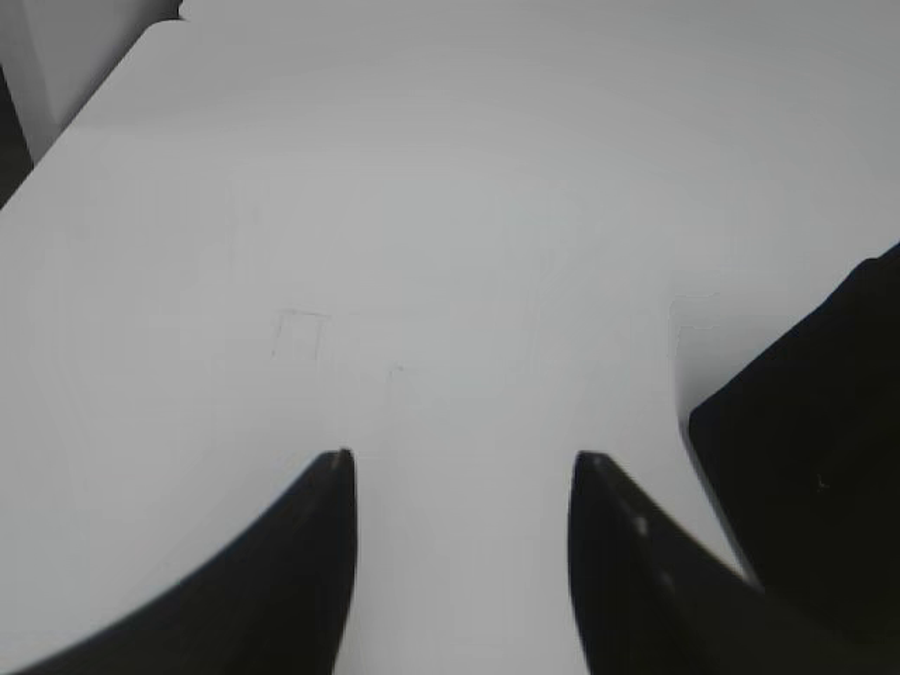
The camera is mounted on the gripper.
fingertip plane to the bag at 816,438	15.3 centimeters.
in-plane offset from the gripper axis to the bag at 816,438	Right: 14.7 centimeters, then down: 7.5 centimeters.
